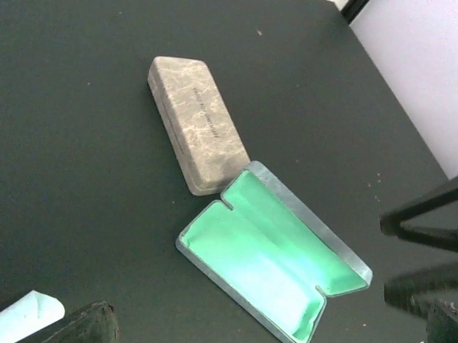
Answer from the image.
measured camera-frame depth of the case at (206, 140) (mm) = 342
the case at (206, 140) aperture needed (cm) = 7.0
